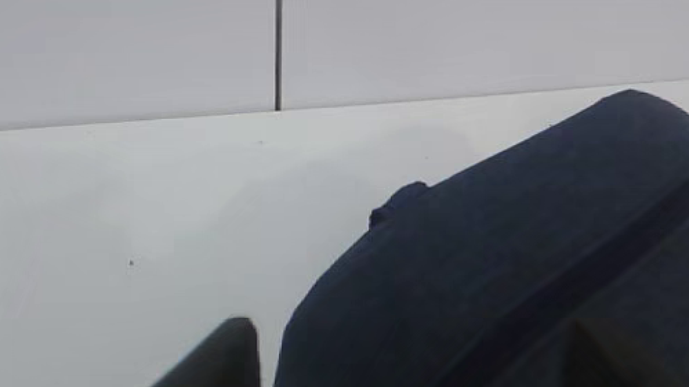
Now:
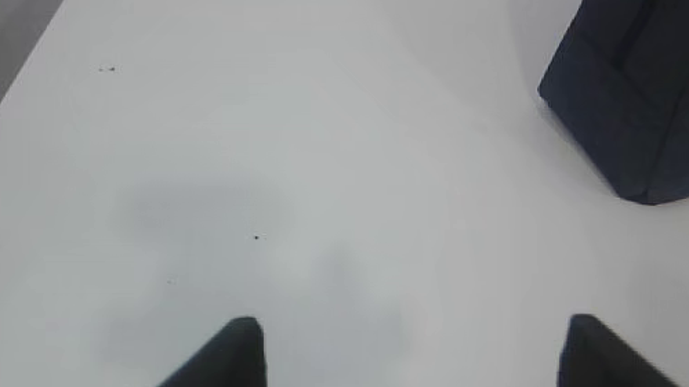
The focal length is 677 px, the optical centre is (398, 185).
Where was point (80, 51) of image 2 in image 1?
out of view
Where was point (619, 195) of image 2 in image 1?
out of view
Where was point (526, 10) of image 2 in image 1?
[219, 304]
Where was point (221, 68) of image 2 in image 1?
out of view
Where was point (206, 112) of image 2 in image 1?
out of view
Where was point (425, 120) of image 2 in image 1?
out of view
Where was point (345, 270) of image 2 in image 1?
out of view
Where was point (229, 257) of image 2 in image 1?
out of view
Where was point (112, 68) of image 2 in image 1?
out of view
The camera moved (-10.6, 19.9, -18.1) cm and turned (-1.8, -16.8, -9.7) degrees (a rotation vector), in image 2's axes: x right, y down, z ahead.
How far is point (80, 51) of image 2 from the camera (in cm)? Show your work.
Match in image 1: out of view, so can't triangulate
Estimated depth ≈ 53.4 cm
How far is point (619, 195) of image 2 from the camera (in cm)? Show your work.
Match in image 1: out of view, so can't triangulate
Estimated depth ≈ 45.8 cm
